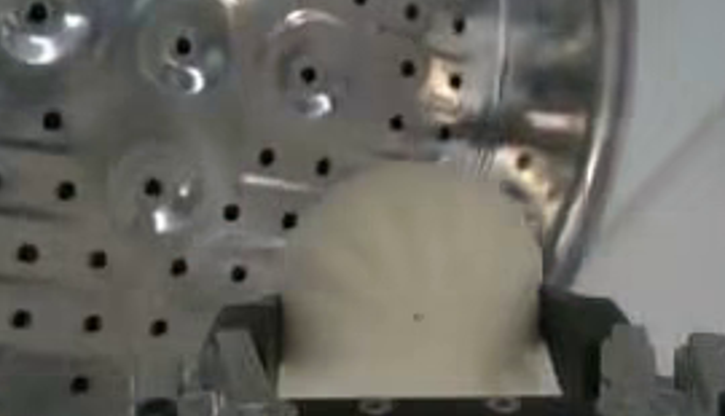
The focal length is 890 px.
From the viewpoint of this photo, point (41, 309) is 12.3 inches away.
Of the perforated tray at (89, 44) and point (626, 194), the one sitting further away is point (626, 194).
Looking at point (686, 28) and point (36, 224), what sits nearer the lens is point (36, 224).
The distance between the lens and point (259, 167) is 13.1 inches.
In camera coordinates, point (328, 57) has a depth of 13.2 inches.
